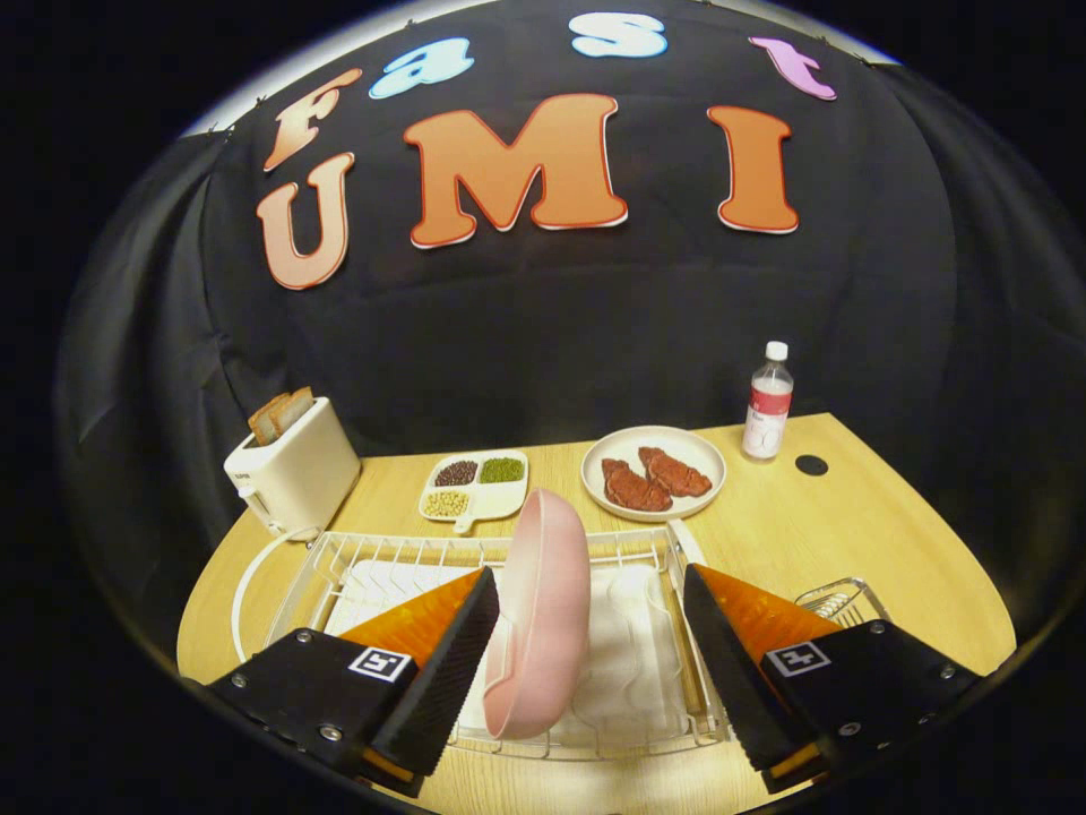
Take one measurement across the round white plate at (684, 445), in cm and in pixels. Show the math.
Actual span ≈ 19.0 cm
Edge pixels: (582, 474), (725, 474)
Span in pixels = 725 - 582 = 143 px
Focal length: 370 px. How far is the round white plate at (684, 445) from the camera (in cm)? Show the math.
Depth = focal length · actual span / span in pixels = 370 · 19.0 / 143 = 49.2 cm
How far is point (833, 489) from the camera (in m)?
0.409
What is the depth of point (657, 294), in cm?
53.4
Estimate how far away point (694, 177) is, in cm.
42.4
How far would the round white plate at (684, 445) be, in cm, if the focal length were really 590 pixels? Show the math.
Depth = focal length · actual span / span in pixels = 590 · 19.0 / 143 = 78.4 cm
